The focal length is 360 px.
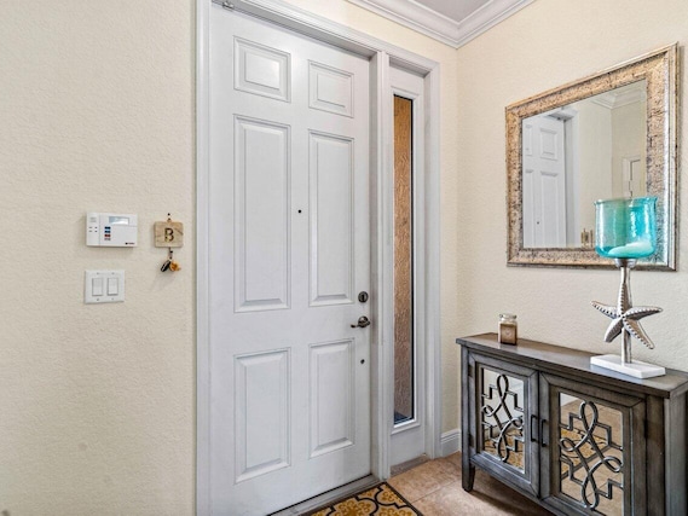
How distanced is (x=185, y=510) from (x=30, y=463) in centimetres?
56

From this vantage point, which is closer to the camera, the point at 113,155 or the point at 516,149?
the point at 113,155

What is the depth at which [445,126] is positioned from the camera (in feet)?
7.09

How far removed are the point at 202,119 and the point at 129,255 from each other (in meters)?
0.60

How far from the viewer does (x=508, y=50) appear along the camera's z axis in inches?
75.6

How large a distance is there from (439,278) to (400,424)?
0.87 m

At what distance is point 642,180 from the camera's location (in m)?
1.39

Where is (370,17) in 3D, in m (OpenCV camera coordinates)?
(0.14, -1.25, 1.86)

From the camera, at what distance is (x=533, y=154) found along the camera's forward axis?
1.81 m

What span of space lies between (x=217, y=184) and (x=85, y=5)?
0.72 metres

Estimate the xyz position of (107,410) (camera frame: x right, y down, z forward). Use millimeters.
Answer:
(-844, 543, 1287)

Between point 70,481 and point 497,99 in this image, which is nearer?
point 70,481

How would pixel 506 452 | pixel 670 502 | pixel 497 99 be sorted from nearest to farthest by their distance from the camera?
pixel 670 502 < pixel 506 452 < pixel 497 99

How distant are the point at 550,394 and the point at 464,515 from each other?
699 mm

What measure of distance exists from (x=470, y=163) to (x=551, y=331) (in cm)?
104

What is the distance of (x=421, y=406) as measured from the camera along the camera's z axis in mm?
2106

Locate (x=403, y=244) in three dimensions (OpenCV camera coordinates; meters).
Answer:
(0.35, -0.08, 2.08)

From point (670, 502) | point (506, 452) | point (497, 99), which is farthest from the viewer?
point (497, 99)

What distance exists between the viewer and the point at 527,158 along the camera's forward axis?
1831mm

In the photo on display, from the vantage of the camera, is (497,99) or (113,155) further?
(497,99)

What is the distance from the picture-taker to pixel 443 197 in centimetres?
214

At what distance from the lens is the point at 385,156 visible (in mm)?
1892

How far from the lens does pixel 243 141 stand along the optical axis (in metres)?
1.58
